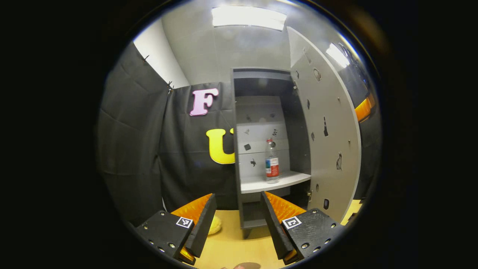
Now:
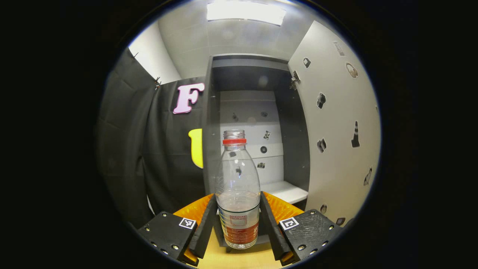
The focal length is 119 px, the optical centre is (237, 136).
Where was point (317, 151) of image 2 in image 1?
[312, 141]
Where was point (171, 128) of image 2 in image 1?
[189, 129]
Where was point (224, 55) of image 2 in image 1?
[241, 68]
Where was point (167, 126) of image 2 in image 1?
[184, 127]
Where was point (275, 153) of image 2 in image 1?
[282, 147]
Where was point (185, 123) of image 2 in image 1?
[202, 124]
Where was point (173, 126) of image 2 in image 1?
[190, 127]
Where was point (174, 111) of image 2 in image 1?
[191, 113]
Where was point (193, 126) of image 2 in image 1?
[210, 126]
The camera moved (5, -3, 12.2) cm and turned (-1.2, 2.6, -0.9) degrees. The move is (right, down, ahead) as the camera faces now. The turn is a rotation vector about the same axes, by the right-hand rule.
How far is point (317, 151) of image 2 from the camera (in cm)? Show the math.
Match in image 1: (312, 141)
Lens distortion: too large to triangulate
Depth ≈ 32.8 cm
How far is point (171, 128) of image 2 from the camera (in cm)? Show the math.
Match in image 1: (189, 129)
Lens distortion: too large to triangulate
Depth ≈ 82.6 cm
